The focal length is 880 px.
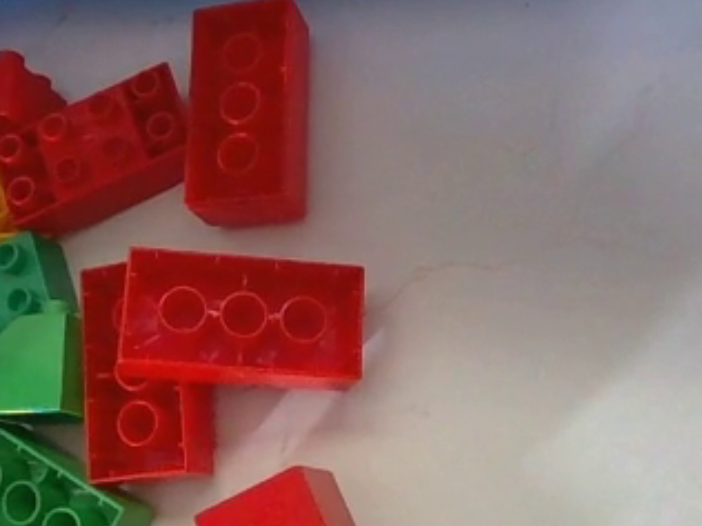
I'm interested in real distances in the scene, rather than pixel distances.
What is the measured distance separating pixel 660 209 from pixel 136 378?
0.497ft

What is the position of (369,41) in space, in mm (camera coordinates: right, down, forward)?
(5, -68, 280)

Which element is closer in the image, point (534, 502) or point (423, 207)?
point (534, 502)

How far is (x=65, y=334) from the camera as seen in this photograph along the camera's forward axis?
9.56 inches

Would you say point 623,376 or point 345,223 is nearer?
point 623,376

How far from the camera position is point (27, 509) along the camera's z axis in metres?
0.246

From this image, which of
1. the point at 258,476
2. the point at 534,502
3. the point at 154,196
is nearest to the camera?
the point at 534,502

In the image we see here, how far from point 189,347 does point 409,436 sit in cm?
6.6

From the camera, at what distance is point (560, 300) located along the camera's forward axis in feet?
0.795

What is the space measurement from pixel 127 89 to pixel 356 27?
0.074m

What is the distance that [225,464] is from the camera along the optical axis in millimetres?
252

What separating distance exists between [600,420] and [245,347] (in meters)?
0.095

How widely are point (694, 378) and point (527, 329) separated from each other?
0.143 feet

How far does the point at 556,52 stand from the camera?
263mm

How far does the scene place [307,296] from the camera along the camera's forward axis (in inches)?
9.22

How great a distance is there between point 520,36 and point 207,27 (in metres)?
0.093

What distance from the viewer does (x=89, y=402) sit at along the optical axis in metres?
0.242

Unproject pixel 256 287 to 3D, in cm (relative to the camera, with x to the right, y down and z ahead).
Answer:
(-2.5, 0.7, 23.4)

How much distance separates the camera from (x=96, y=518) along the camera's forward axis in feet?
0.787

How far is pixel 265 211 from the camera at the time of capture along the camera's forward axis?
0.257m

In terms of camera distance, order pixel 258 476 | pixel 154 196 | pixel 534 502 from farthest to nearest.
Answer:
pixel 154 196 → pixel 258 476 → pixel 534 502

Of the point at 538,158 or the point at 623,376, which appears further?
the point at 538,158

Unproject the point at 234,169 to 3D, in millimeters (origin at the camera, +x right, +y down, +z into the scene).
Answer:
(-34, -27, 256)
